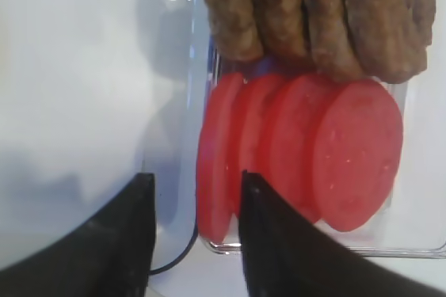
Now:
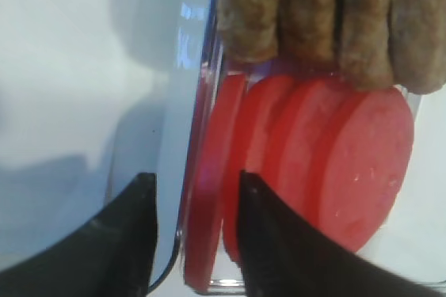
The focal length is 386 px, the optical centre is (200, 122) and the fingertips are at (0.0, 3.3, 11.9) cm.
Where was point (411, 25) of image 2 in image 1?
[363, 22]
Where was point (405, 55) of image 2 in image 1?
[364, 46]
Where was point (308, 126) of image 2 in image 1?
[296, 112]
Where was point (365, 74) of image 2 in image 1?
[334, 65]
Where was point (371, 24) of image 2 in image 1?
[329, 24]
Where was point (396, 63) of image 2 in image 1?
[359, 55]
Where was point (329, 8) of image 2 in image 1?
[294, 15]
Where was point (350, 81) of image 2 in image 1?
[325, 73]
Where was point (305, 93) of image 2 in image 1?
[289, 85]
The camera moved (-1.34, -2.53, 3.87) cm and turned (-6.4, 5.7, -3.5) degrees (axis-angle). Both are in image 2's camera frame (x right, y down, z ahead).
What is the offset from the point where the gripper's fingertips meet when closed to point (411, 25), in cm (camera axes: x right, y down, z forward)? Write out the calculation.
Same point in image 1: (363, 22)
Lens distortion: small
With the camera's turn undone = (363, 22) rotated by (6.4, -5.7, 3.5) degrees = (331, -12)
Disparity in x = 331 - 411 = -80 px
Pixels from centre = 331 - 200 = 131 px
Depth = (focal length · move right - pixels from centre · move ahead) / disparity = (386 · (-1.34) - 131 · 3.87) / (-80) = (-517.24 - 506.97) / (-80) = -1024.21 / (-80) = 12.8 cm
Right of the camera = (x - centre x) · depth / focal length = (411 - 200) · 12.8 / 386 = 7.0 cm
Down from the camera = (y - centre y) · depth / focal length = (25 - 122) · 12.8 / 386 = -3.2 cm
Offset = (right, down, depth) - fingertips = (7.0, -3.2, 12.8) - (0.0, 3.3, 11.9) = (7.0, -6.5, 0.9) cm
Between the fingers? no
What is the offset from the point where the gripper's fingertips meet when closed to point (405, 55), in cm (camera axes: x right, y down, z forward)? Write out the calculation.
Same point in image 1: (364, 46)
Lens distortion: small
With the camera's turn undone = (364, 46) rotated by (6.4, -5.7, 3.5) degrees = (330, 13)
Disparity in x = 330 - 405 = -75 px
Pixels from centre = 330 - 200 = 130 px
Depth = (focal length · move right - pixels from centre · move ahead) / disparity = (386 · (-1.34) - 130 · 3.87) / (-75) = (-517.24 - 503.1) / (-75) = -1020.34 / (-75) = 13.6 cm
Right of the camera = (x - centre x) · depth / focal length = (405 - 200) · 13.6 / 386 = 7.2 cm
Down from the camera = (y - centre y) · depth / focal length = (55 - 122) · 13.6 / 386 = -2.4 cm
Offset = (right, down, depth) - fingertips = (7.2, -2.4, 13.6) - (0.0, 3.3, 11.9) = (7.2, -5.7, 1.7) cm
Between the fingers? no
